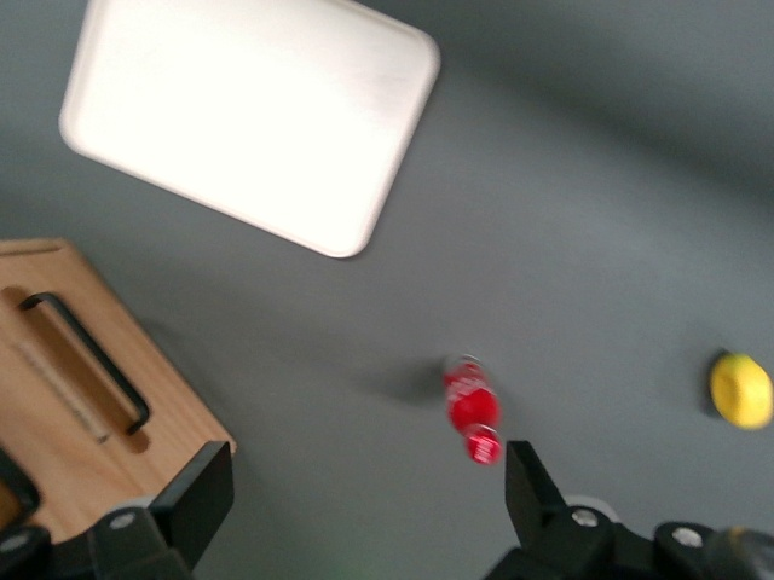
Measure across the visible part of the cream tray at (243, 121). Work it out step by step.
Physical size ≈ 39.4 cm
Opposite edges: (83, 23), (403, 155)
Size in the image = √((403 - 83)² + (155 - 23)²) = 346 px
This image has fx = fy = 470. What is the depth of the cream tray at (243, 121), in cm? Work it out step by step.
Depth = focal length × physical size / size in the image = 470 × 39.4 / 346 = 53.5 cm
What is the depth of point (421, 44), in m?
0.514
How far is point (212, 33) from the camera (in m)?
0.523
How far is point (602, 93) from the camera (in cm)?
51.8
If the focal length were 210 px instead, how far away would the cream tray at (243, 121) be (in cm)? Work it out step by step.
Depth = focal length × physical size / size in the image = 210 × 39.4 / 346 = 23.9 cm
